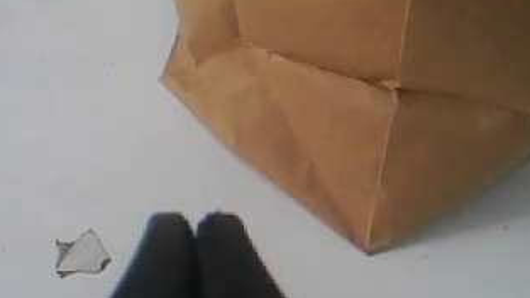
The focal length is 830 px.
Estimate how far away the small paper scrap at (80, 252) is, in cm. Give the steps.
Real span ≈ 1.8 cm
Opposite edges: (56, 255), (105, 250)
Span in pixels = √((105 − 56)² + (255 − 250)²) = 49 px
Depth = focal length × real span ÷ span in pixels = 830 × 1.8 ÷ 49 = 30.5 cm
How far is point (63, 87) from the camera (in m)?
0.40
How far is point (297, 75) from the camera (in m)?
0.32
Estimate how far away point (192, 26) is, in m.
0.34
